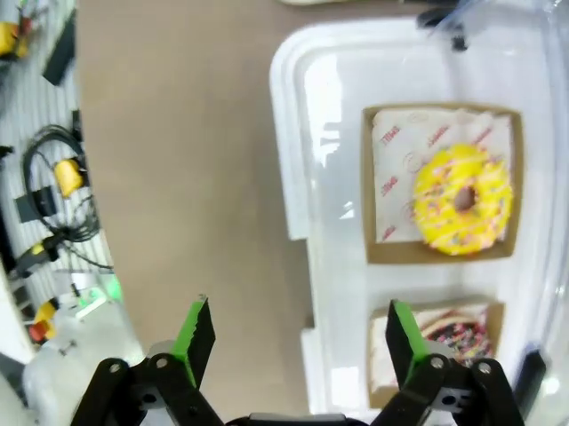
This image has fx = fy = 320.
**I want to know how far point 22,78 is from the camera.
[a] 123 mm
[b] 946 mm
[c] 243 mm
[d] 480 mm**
d

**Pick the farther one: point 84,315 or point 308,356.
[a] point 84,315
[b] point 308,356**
a

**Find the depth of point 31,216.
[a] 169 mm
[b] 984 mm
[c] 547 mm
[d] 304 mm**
c

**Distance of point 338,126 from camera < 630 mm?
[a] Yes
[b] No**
a

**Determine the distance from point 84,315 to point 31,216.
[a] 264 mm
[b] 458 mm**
a

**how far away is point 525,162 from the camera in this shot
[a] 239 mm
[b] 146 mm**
a

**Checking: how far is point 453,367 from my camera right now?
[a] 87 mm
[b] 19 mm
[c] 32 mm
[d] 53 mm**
a

